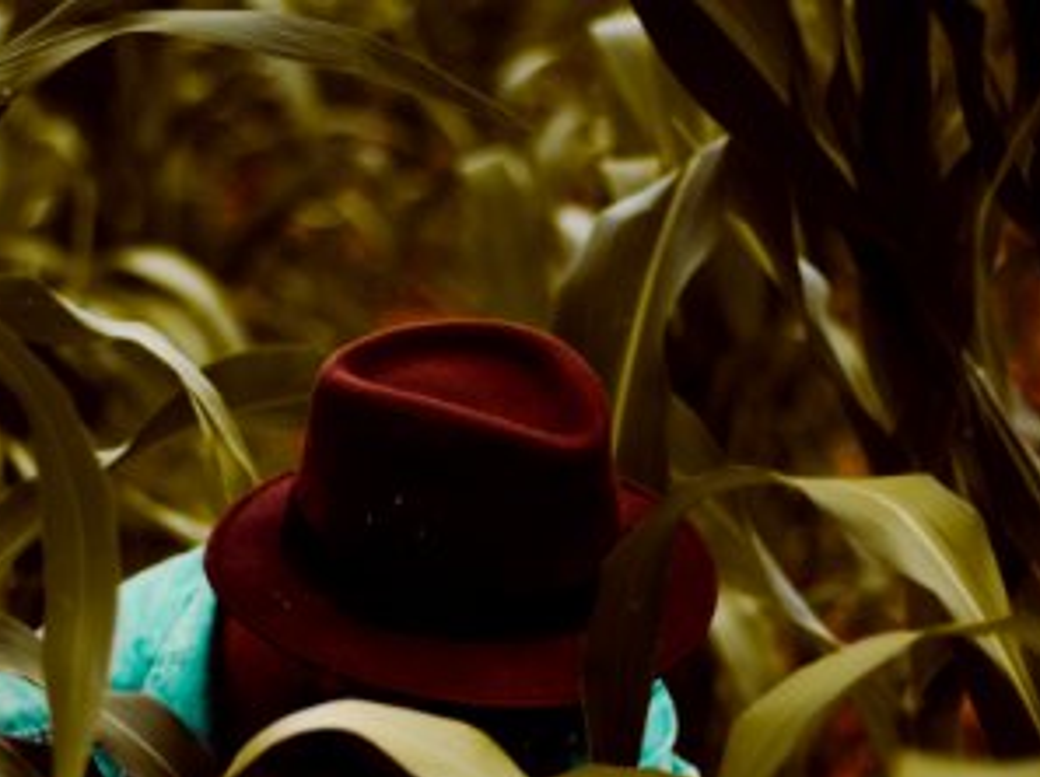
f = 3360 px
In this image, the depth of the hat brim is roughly 6.2 feet.
